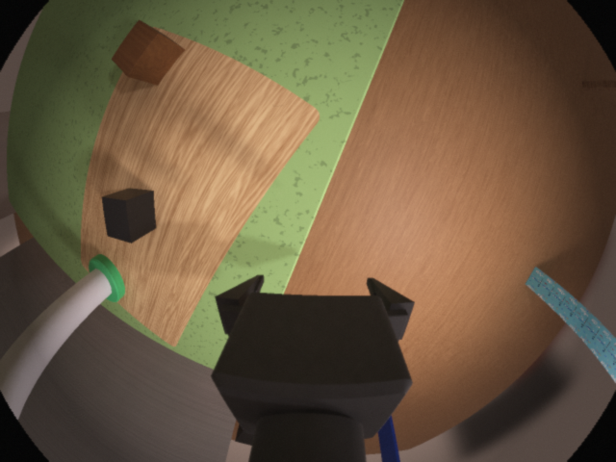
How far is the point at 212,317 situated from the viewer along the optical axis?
10.69 inches

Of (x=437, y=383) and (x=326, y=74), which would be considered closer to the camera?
(x=326, y=74)

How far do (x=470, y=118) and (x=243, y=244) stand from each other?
1.108 metres

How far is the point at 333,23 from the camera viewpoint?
0.142 metres

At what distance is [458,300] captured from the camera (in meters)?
1.070

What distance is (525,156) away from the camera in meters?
0.733

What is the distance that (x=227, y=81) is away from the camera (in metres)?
0.167

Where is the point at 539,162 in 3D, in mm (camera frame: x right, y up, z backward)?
(1437, 427, -726)

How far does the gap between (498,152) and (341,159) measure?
858 millimetres

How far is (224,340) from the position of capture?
289 millimetres

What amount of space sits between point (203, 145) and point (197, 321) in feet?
0.817

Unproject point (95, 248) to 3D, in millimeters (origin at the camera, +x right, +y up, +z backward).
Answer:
(-371, -31, -246)

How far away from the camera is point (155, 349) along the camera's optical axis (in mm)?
465

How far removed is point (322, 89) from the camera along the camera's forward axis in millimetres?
170

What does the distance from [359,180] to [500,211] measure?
860 mm

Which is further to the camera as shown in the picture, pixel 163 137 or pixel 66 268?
pixel 66 268

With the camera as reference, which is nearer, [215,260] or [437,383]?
[215,260]
